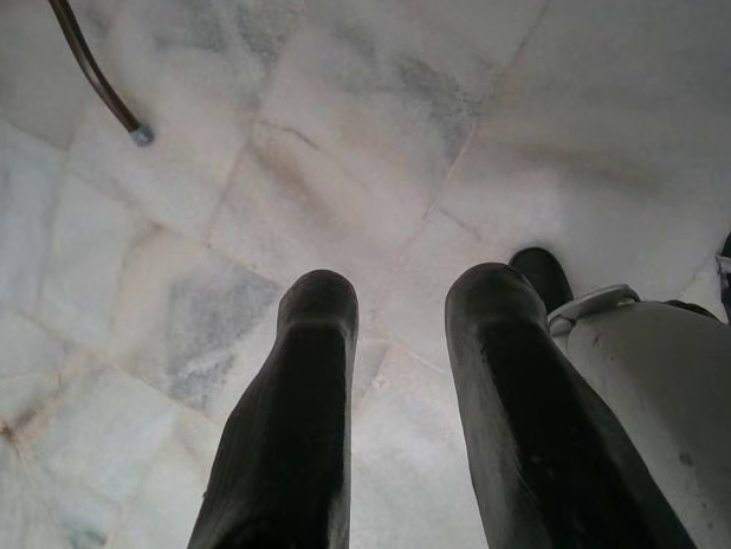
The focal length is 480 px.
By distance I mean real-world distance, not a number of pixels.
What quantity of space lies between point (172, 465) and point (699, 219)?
2.608 ft

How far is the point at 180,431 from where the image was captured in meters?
0.741

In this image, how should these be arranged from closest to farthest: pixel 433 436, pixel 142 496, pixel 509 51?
pixel 509 51 → pixel 433 436 → pixel 142 496

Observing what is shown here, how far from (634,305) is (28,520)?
40.06 inches

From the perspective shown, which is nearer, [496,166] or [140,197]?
[496,166]

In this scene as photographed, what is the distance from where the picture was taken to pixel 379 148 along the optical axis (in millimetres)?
619

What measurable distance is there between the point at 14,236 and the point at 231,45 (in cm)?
47.1

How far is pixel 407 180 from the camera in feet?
2.014

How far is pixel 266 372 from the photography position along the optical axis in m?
0.092

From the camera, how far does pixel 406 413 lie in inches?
25.65

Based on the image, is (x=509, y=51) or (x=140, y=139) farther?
(x=140, y=139)

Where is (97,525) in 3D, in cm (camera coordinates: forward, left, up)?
(80.9, 44.6, -41.8)

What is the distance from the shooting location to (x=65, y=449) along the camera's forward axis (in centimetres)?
80.5

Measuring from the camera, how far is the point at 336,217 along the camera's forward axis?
2.098 feet

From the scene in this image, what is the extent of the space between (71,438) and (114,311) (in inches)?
9.45

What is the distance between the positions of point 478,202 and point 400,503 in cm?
42.1

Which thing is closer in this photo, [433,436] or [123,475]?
[433,436]

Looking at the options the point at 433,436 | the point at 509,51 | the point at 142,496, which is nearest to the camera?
the point at 509,51

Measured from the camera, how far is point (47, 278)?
771mm

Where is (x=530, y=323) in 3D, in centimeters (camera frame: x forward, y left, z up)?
(7.6, -2.6, -0.8)

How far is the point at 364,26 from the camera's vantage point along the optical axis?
0.610m

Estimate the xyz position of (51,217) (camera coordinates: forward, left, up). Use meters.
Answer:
(0.756, 0.489, 0.089)

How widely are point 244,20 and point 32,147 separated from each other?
39.6 centimetres
